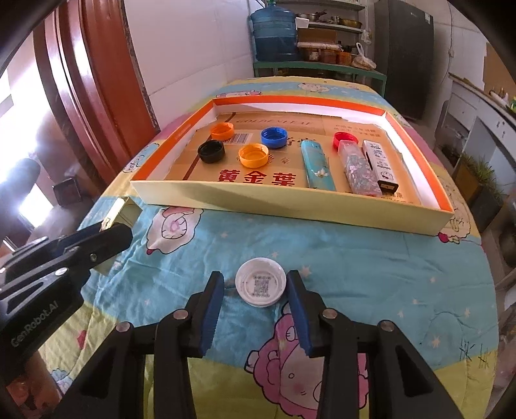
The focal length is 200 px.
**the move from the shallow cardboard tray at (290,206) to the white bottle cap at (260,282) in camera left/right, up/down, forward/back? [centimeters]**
left: 2.2 / down: 5.0 / back: 2.3

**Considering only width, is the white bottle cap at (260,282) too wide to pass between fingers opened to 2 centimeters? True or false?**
True

